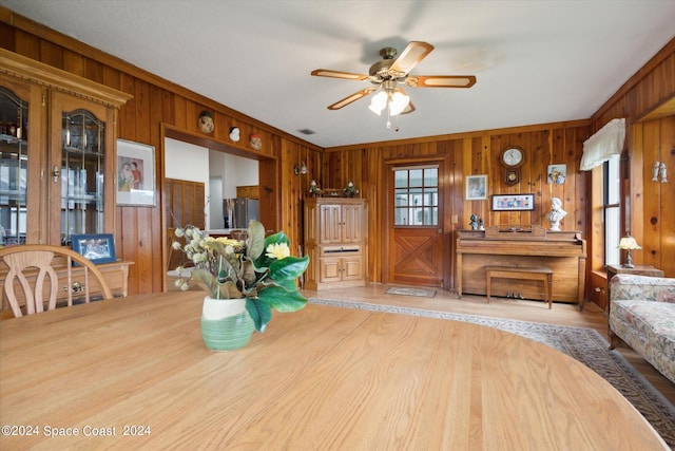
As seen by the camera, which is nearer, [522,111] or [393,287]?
[522,111]

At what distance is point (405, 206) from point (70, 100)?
4.26 m

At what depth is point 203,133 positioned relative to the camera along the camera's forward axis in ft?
10.8

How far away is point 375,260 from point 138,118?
381 cm

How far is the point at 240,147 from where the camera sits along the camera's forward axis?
381 cm

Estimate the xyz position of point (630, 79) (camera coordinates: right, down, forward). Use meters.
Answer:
(2.63, -1.31, 2.80)

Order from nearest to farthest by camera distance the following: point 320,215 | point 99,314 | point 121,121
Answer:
point 99,314
point 121,121
point 320,215

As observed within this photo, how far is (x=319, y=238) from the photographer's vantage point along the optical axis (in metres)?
4.78

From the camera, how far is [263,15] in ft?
6.38

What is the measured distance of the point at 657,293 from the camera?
2.21 metres

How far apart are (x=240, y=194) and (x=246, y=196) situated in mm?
160

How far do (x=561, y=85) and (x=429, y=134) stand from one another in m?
1.88

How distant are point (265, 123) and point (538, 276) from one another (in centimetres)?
383

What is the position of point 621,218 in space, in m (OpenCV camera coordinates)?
(2.85, -0.07, 3.13)

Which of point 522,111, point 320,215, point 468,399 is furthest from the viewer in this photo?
point 320,215

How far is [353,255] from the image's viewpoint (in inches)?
195

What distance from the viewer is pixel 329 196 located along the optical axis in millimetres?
5035

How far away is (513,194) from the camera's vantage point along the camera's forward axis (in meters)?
4.38

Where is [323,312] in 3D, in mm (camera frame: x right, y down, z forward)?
(-53, 320, 1156)

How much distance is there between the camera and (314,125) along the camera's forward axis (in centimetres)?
421

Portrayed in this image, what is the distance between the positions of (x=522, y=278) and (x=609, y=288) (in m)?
1.22

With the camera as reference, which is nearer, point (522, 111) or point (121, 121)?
point (121, 121)
